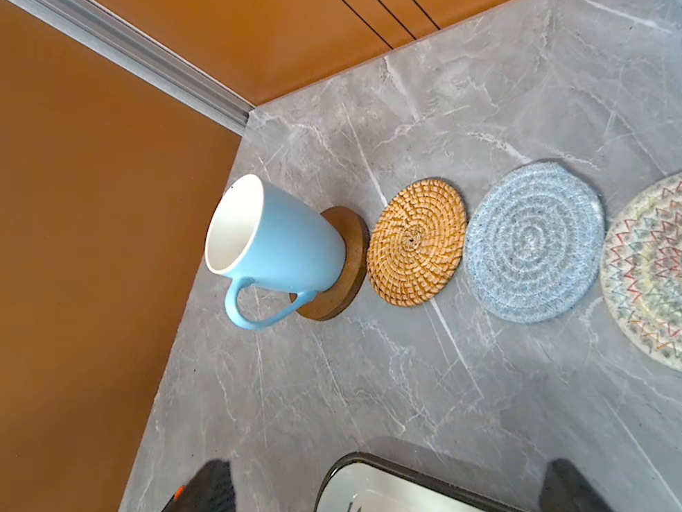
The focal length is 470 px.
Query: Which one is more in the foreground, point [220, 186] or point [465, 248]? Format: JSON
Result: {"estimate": "point [465, 248]"}
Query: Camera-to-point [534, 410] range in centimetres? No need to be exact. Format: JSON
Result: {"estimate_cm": 28}
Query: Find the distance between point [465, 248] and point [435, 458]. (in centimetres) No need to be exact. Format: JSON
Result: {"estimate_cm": 14}
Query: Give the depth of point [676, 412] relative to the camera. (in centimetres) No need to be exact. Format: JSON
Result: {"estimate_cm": 23}
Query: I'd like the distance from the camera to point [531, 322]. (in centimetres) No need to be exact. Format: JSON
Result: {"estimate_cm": 30}
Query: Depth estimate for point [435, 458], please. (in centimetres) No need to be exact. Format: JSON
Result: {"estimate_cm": 33}
